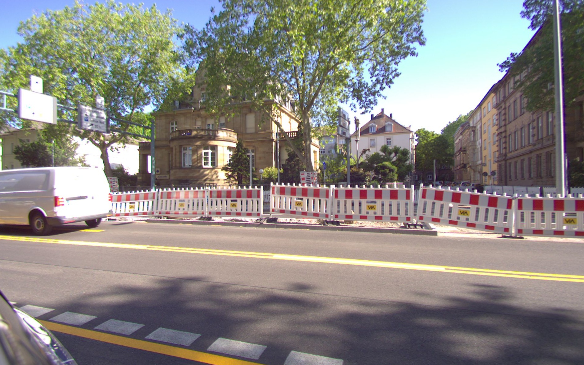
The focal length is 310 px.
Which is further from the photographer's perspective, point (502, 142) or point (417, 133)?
point (417, 133)

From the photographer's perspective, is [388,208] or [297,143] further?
[297,143]

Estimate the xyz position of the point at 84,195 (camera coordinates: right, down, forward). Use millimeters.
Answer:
(-5676, 352, 8270)

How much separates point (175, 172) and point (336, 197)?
91.9ft

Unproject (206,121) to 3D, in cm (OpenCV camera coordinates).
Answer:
(-1053, -726, 3761)

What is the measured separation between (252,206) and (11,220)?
50.5 ft

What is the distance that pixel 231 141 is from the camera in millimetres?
34451

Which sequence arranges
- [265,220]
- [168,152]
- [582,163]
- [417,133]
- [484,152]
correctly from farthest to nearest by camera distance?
[417,133], [484,152], [168,152], [582,163], [265,220]

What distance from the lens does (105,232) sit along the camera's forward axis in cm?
895

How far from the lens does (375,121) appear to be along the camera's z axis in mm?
66672

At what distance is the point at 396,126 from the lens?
63.8 meters

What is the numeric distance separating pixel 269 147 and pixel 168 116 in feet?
48.6

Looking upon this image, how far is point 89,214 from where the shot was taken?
8.30 metres

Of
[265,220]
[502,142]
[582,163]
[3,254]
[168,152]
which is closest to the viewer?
[3,254]

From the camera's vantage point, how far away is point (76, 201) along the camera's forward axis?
8184mm

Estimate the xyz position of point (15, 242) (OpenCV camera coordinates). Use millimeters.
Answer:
(-7141, 1496, 7791)

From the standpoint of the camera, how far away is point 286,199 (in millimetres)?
25348

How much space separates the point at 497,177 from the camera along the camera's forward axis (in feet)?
151

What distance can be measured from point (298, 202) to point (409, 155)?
59.0ft

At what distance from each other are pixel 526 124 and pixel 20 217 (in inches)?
1652

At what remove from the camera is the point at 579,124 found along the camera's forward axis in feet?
82.4

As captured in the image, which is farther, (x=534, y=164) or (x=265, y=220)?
(x=534, y=164)

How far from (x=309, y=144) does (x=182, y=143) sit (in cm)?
1620
